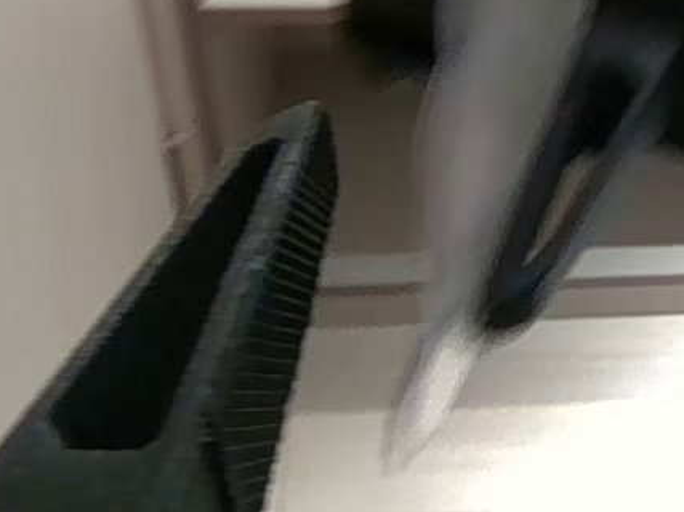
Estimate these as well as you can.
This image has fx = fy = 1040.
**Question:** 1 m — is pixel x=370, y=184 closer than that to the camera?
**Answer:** no

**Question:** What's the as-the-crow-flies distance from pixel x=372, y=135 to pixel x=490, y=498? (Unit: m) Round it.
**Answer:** ~0.53 m

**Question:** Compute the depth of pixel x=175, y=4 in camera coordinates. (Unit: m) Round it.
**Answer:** ~0.94 m

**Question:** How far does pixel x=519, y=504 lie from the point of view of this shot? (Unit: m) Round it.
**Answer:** ~1.03 m

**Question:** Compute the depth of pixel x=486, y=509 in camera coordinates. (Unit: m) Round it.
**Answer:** ~1.03 m

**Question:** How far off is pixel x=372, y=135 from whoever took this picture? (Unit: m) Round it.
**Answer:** ~1.38 m

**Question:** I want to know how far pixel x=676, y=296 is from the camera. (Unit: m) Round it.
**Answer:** ~1.18 m

